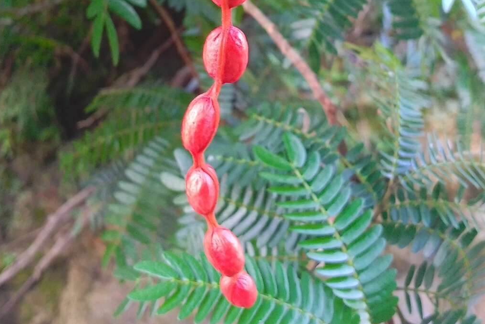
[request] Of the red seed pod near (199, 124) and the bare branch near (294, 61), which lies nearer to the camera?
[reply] The red seed pod
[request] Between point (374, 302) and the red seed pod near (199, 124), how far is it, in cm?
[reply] About 10.2 cm
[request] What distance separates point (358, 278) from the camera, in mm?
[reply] About 186 mm
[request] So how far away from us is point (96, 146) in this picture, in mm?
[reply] About 301 mm
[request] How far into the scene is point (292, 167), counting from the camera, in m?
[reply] About 0.196 m
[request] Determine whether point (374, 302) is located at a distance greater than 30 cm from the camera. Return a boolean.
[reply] False
